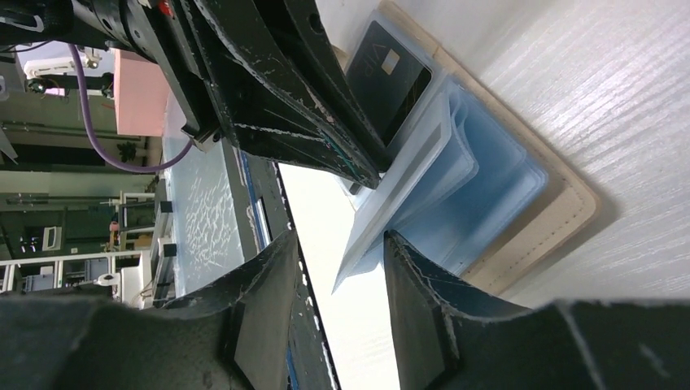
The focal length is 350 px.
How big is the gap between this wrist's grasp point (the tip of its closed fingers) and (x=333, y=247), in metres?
0.10

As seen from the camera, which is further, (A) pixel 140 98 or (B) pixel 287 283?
(A) pixel 140 98

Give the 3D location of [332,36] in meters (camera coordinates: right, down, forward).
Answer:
(-0.008, -0.111, 0.244)

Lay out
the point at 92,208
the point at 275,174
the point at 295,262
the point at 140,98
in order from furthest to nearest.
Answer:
the point at 92,208
the point at 140,98
the point at 275,174
the point at 295,262

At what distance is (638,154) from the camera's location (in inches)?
4.09

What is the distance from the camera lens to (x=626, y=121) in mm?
106

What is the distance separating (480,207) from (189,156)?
2.007 ft

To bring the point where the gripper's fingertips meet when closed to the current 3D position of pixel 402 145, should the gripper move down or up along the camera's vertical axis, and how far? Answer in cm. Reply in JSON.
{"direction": "up", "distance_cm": 4.2}

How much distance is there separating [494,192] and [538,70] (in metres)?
0.05

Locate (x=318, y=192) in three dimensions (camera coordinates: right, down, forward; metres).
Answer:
(-0.018, -0.003, 0.261)

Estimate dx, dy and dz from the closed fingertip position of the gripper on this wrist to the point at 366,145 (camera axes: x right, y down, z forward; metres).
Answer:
(0.013, -0.042, 0.027)

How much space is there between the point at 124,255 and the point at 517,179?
4018mm

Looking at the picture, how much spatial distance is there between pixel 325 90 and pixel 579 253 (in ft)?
0.40

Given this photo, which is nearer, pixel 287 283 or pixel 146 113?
pixel 287 283

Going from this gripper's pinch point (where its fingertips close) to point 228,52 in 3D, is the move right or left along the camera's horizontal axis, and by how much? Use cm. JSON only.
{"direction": "left", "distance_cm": 4.8}

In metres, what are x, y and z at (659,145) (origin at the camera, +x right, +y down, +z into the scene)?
(0.091, -0.014, 0.100)

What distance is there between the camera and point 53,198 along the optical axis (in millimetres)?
4454

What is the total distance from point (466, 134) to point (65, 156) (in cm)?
575.5

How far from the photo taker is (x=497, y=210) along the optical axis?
0.434 feet

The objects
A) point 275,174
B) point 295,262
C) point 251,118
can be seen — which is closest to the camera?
point 295,262

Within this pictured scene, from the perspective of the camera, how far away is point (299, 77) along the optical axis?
0.504 ft

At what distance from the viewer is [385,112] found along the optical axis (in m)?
0.19

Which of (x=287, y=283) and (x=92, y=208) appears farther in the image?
(x=92, y=208)

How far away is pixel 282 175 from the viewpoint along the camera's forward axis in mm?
314

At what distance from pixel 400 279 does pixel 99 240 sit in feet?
17.96

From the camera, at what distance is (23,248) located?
161.16 inches

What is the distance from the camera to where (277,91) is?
0.15 metres
